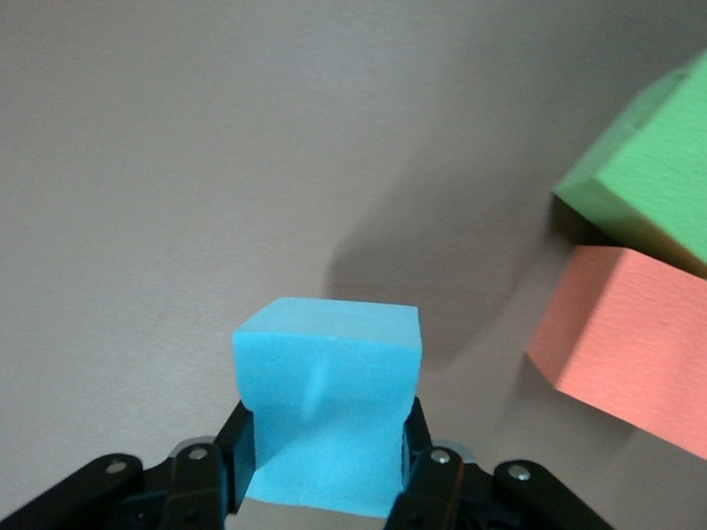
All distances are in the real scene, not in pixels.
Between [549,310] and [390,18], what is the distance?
16.2cm

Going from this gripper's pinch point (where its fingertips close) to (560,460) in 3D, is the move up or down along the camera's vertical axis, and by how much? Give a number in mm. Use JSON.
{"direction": "down", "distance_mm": 42}

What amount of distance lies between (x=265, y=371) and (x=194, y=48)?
0.550ft

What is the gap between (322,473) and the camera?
0.142 m

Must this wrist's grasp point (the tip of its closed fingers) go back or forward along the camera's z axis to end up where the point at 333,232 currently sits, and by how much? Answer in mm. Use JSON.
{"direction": "forward", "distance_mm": 55}

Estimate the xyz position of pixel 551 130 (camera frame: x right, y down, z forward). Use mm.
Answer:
(94, -67, 206)

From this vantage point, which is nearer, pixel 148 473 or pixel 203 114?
pixel 148 473

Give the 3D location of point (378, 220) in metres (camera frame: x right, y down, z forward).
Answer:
(0.011, -0.025, 0.217)

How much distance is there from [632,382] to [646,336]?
19 millimetres

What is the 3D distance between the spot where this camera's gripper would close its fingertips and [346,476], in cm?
2.5

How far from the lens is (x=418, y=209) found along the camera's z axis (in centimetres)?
21.5

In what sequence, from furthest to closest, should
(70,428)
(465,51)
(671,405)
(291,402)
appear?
1. (70,428)
2. (465,51)
3. (671,405)
4. (291,402)

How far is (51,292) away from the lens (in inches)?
9.21

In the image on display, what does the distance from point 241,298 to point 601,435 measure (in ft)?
0.676

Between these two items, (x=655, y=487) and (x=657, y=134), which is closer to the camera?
(x=657, y=134)

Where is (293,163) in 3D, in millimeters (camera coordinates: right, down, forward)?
(-32, -53, 215)

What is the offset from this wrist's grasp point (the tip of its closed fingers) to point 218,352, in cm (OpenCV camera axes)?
(-6.6, -1.7, 6.9)

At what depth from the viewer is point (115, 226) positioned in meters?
0.226

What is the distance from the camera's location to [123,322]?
23.4 centimetres

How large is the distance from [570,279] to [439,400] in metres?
0.091

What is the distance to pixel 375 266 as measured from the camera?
0.221 m

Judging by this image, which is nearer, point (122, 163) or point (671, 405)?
point (671, 405)

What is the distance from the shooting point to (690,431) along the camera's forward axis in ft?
0.526

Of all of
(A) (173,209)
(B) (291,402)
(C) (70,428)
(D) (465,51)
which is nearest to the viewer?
(B) (291,402)

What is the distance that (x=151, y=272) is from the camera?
229 millimetres

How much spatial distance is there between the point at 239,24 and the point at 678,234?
21.2cm

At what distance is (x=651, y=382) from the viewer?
161 mm
